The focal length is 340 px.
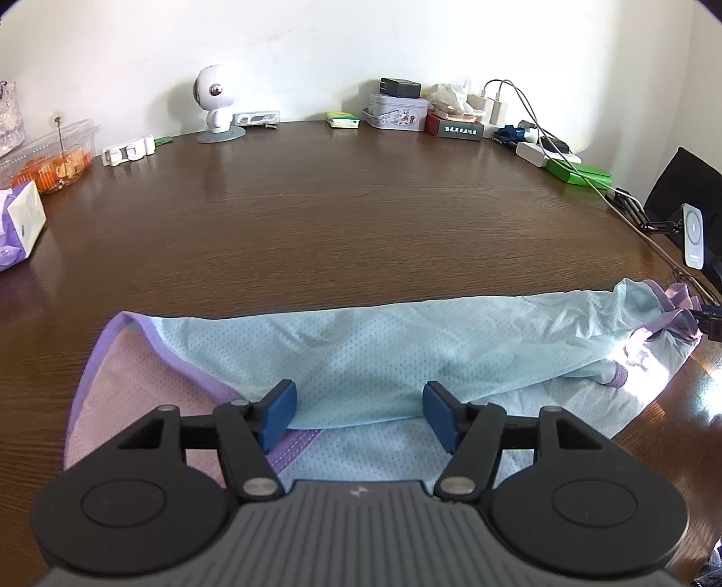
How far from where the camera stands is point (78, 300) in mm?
202

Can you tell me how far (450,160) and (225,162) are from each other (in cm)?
32.1

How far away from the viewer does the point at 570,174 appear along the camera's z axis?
0.467 metres

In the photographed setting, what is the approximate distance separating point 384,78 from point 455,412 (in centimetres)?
63.1

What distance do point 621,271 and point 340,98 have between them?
56.7 cm

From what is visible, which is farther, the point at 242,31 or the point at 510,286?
the point at 242,31

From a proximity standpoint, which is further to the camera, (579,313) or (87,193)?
(87,193)

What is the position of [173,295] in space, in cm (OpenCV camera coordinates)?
(-13.5, -0.8, 21.7)

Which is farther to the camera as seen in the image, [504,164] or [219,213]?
[504,164]

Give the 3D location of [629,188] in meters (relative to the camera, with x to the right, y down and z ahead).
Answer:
(0.990, -0.435, 0.897)

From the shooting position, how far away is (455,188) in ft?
1.264

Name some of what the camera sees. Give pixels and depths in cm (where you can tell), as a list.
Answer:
- tissue pack [18,226]
- light blue mesh garment [406,348]
- fruit box [54,158]
- brown table [339,203]: 32.5 cm

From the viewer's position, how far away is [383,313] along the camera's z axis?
0.639ft

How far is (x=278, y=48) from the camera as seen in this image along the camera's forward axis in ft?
1.542

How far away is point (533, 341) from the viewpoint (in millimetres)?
195

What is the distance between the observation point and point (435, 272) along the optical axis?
25.7 cm

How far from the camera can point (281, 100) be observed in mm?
546

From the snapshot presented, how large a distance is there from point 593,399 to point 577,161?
22.63 inches
